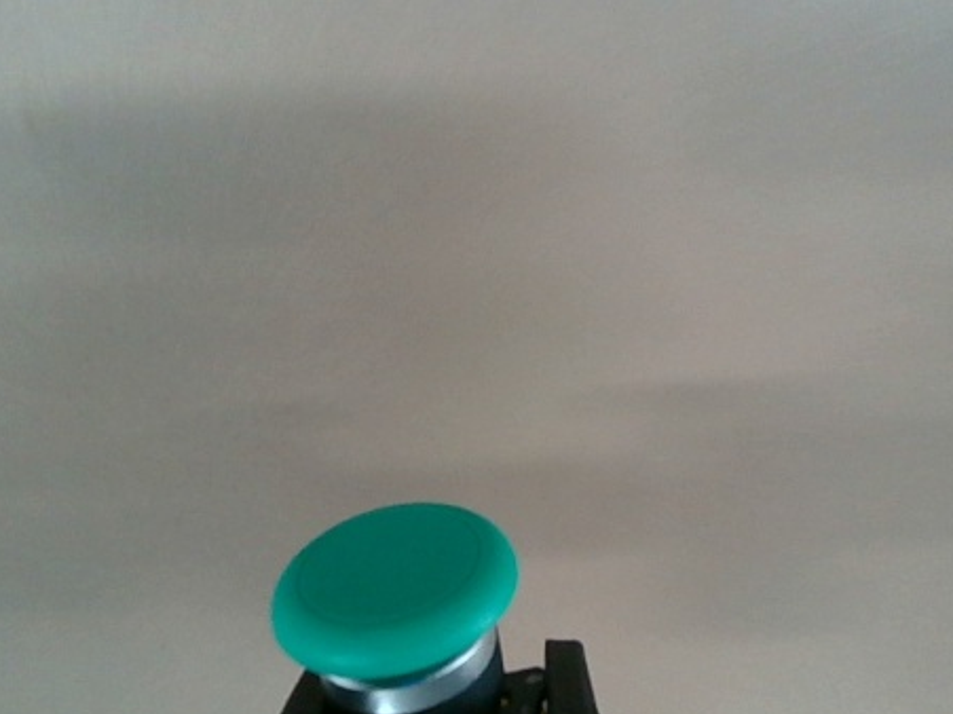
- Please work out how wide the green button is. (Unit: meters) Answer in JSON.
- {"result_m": 0.037}
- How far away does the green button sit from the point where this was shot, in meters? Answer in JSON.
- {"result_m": 0.124}
